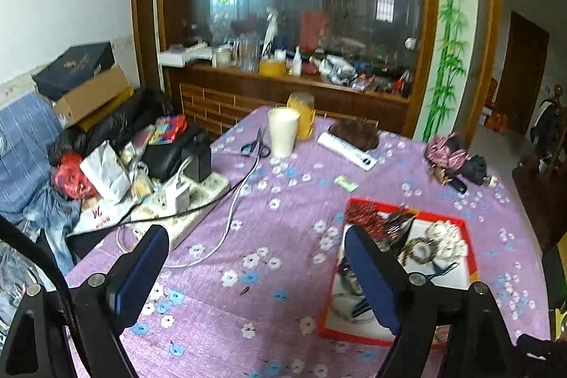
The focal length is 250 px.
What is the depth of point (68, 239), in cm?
69.7
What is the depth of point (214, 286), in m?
0.324
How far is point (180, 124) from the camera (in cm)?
114.7
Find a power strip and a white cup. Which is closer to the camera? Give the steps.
Power strip: at (204, 193), depth ≈ 44.9 cm
White cup: at (283, 120), depth ≈ 54.3 cm
Depths: 44.9 < 54.3
Answer: power strip
